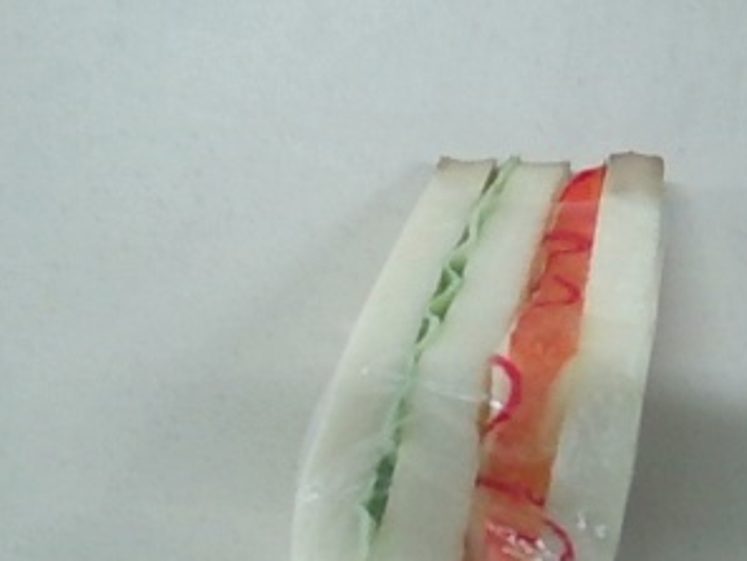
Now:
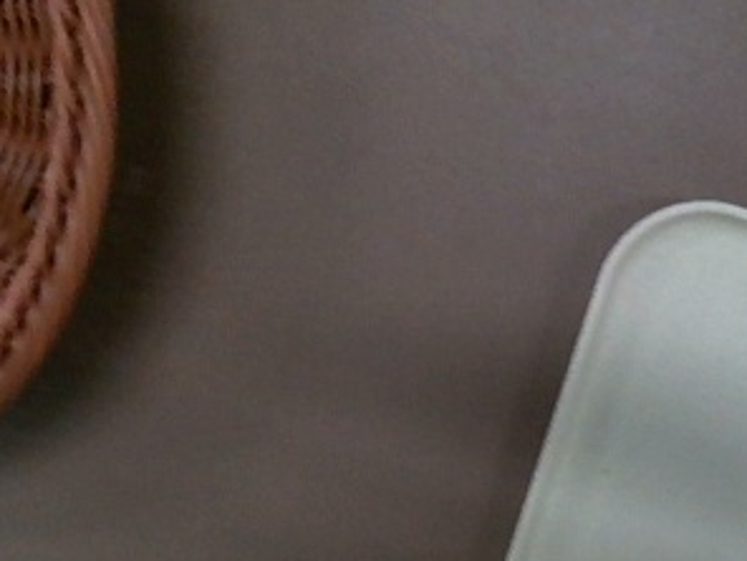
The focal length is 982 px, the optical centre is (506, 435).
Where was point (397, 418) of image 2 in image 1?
out of view
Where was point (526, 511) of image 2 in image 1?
out of view
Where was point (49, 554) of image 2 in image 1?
out of view
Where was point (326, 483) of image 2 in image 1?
out of view
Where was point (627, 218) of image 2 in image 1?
out of view
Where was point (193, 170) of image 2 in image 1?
out of view
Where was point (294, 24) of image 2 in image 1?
out of view
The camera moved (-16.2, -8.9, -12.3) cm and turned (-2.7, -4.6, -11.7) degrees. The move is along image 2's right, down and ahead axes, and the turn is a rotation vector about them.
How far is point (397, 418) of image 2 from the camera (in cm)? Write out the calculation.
Same point in image 1: out of view, so can't triangulate
Estimated depth ≈ 35.1 cm
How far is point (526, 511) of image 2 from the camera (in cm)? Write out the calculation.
Same point in image 1: out of view, so can't triangulate
Estimated depth ≈ 35.2 cm
